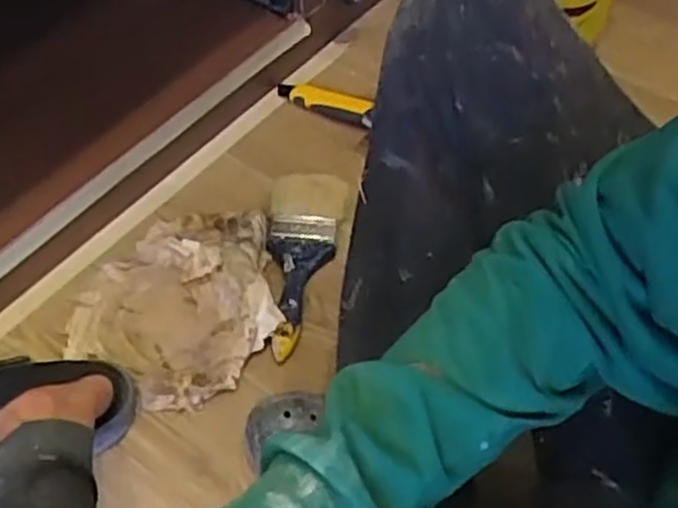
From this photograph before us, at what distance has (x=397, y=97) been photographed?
556mm

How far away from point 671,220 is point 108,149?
0.622 m

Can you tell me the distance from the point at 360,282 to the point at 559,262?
0.680 ft

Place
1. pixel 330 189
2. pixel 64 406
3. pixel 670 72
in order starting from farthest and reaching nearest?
pixel 670 72 > pixel 330 189 > pixel 64 406

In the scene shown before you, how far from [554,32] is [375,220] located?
17.4cm

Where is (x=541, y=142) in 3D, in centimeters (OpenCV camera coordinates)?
(13.1, -7.2, 50.3)

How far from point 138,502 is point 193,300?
0.197 meters

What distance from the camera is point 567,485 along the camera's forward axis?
472 mm

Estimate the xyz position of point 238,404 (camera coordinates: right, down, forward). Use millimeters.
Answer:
(-93, 139, 709)

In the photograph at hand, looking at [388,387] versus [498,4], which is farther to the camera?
[498,4]

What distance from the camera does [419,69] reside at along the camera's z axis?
531mm

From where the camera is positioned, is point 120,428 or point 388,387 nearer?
point 388,387

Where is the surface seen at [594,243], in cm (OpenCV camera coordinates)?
(12.1, -0.5, 37.2)

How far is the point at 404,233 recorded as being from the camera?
0.538m

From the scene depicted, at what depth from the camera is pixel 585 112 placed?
522mm

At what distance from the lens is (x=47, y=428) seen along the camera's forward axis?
1.871 ft

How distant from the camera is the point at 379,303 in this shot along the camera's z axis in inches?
21.30

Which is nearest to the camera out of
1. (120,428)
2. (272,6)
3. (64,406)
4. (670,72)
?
(64,406)

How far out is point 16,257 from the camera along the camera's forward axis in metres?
0.744

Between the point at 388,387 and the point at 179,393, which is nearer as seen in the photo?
the point at 388,387

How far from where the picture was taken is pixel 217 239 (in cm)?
81.4

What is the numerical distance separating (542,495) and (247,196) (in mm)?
509

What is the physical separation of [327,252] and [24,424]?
0.347 metres
